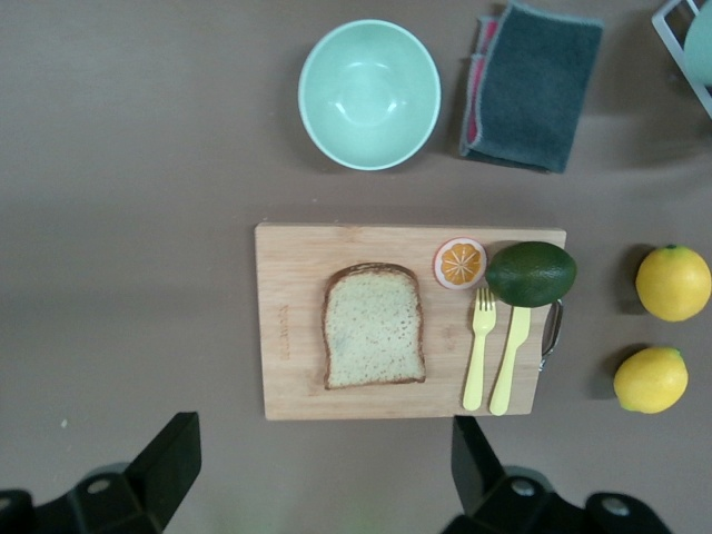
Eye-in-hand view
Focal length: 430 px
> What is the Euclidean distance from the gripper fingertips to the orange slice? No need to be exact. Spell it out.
thirty-two centimetres
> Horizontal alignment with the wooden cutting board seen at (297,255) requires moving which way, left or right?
left
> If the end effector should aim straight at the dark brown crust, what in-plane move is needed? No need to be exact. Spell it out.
two centimetres to the right, three centimetres up
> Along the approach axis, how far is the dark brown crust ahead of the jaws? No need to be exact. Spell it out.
twenty-nine centimetres
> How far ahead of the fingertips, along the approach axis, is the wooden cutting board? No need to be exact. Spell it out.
twenty-nine centimetres
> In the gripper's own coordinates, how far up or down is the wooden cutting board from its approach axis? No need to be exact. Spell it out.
four centimetres up
